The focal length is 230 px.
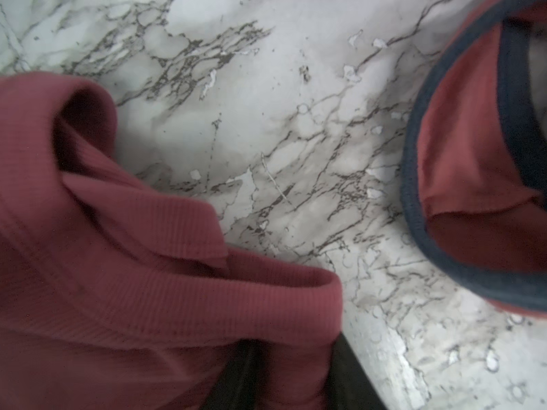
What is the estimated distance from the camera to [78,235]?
0.085 m

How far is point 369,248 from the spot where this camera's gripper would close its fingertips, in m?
0.050

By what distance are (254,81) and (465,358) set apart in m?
0.143

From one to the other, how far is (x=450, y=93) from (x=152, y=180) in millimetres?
134

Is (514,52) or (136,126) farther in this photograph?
(136,126)

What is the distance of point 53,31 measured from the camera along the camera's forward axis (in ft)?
0.450

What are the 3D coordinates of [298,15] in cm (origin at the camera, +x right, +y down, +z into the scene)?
(1.3, -8.6, 11.3)

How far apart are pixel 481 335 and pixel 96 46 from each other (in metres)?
0.221

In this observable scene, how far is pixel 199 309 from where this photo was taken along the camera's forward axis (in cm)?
7.7

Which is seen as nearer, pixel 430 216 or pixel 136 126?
pixel 430 216

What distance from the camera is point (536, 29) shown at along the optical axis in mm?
91

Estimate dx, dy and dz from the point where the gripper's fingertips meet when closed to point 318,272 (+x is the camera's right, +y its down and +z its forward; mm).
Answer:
(12, -27, 0)

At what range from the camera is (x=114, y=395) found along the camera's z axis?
96 millimetres

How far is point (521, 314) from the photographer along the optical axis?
7.2 centimetres

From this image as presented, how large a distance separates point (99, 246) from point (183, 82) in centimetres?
8.0

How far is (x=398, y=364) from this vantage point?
0.087 meters

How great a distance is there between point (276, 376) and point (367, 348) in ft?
0.128

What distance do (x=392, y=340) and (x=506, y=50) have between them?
118mm

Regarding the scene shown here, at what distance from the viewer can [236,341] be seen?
0.267 ft

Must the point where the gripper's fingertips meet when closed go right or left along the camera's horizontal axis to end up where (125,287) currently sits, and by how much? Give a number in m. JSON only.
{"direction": "left", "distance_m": 0.056}

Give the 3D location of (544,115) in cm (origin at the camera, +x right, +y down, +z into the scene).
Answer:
(11.4, -3.5, 8.8)

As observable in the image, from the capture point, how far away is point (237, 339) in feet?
0.260

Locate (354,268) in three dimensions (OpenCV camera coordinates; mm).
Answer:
(35, 25, 94)

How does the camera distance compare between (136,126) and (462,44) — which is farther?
(136,126)

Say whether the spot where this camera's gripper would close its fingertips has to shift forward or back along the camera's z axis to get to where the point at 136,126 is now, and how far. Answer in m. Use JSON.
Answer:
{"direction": "forward", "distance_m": 0.029}
